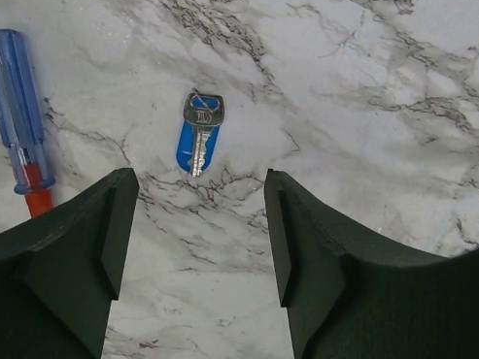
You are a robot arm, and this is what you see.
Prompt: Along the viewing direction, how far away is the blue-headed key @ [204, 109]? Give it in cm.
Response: Maybe 23.1 cm.

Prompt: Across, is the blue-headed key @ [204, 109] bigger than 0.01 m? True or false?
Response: true

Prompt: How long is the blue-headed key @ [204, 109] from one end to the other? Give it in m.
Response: I'd put the blue-headed key @ [204, 109] at 0.052 m.

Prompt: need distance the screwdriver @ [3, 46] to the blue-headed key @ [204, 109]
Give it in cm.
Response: About 11.8 cm apart.

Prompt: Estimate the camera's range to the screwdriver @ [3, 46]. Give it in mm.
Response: The depth is 209 mm.

